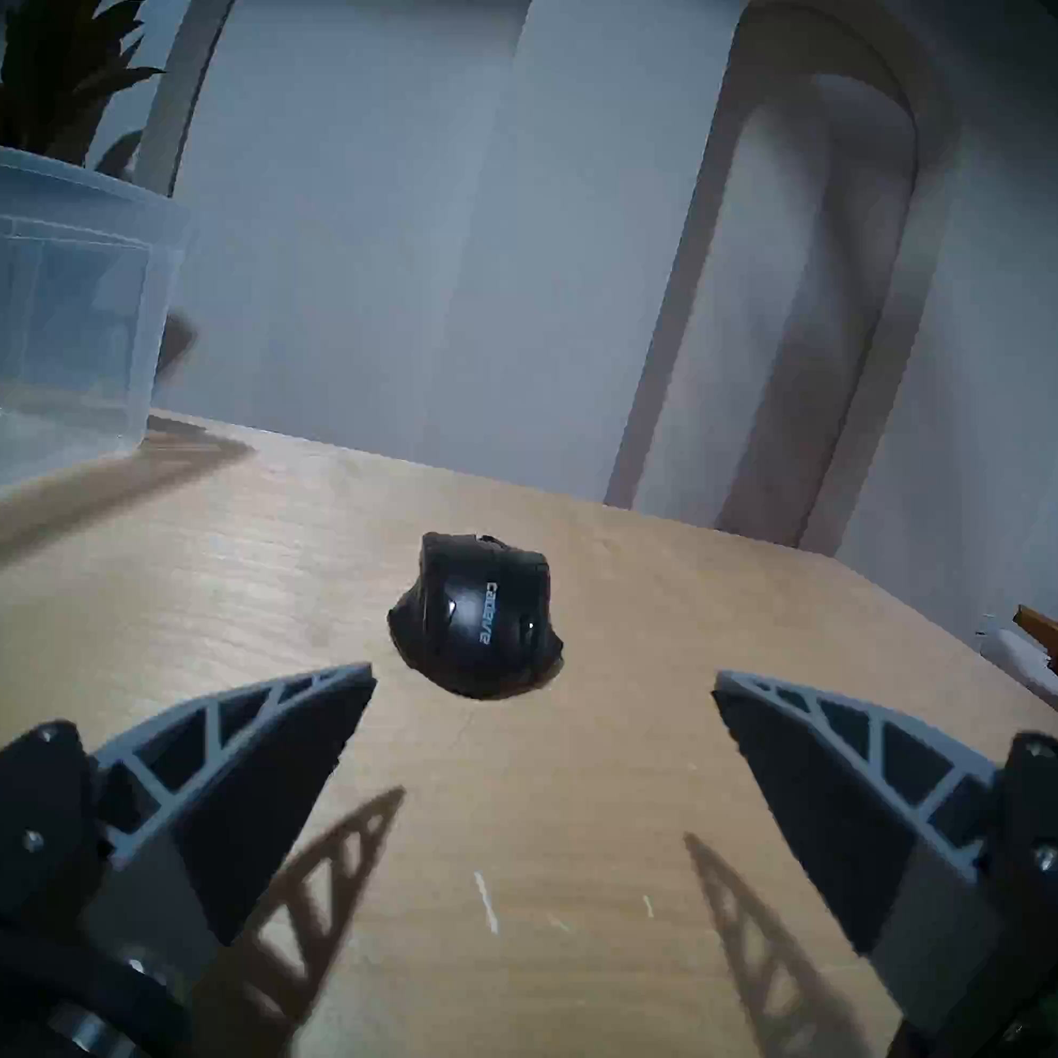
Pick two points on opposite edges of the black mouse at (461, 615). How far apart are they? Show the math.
Real size ≈ 7.0 cm
Endpoints: (387, 612), (550, 620)
Apparent size = √((550 − 387)² + (620 − 612)²) = 163 px
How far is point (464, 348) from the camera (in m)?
1.23
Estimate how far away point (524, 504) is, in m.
0.45
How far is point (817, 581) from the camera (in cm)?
45.4
